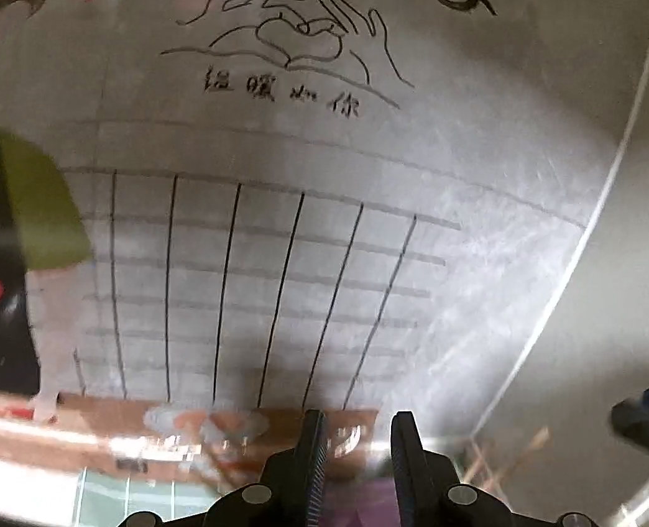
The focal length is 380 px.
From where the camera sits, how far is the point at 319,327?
293mm

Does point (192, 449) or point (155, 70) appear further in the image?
point (192, 449)

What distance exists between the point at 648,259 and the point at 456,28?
23.5cm

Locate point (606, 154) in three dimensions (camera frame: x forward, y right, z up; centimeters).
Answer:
(26.6, 24.6, 10.9)

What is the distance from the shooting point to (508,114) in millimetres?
238

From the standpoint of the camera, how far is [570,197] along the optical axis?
28.1 cm

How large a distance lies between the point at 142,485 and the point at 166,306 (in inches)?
8.39

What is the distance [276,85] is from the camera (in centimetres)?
20.7

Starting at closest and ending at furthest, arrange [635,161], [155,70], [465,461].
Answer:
[155,70], [635,161], [465,461]

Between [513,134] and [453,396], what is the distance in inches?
10.55

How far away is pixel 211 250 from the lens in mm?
246

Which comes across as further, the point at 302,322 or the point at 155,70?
the point at 302,322

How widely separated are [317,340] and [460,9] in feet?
0.87

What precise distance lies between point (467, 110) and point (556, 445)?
314 mm

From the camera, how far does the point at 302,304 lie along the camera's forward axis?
280mm

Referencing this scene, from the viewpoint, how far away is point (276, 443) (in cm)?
34.6

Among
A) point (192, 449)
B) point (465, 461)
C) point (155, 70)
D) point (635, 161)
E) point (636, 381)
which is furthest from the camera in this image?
point (465, 461)

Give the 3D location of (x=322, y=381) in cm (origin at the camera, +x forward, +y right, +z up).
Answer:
(32.1, -0.2, -10.1)

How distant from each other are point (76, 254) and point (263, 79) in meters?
0.17

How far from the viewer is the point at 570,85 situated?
232 millimetres

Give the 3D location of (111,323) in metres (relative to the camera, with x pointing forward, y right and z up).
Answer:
(0.253, -0.160, -0.039)

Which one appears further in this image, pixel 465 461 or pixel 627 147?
pixel 465 461

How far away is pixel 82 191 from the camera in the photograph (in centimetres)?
20.7
